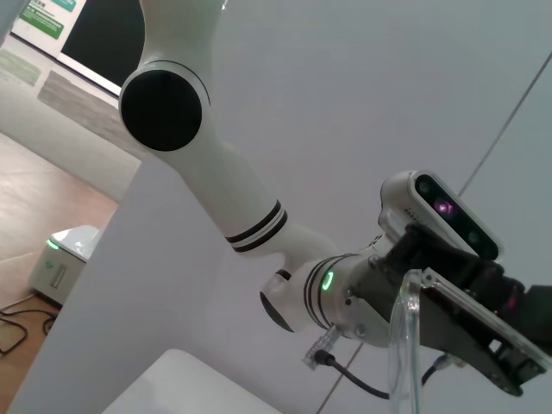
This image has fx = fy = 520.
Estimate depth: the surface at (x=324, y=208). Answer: 69.0 cm
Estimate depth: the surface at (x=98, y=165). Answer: 411.1 cm
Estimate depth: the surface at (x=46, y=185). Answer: 320.3 cm
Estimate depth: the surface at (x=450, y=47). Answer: 64.7 cm
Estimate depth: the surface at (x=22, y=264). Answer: 222.5 cm
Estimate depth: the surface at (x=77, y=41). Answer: 495.7 cm
